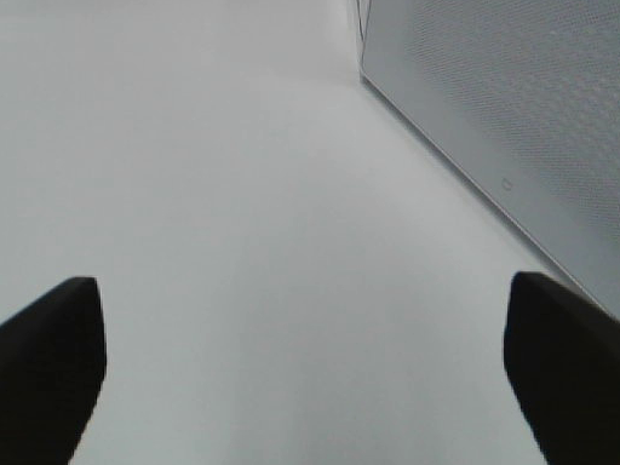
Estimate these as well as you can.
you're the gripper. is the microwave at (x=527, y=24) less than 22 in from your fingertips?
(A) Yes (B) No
(A)
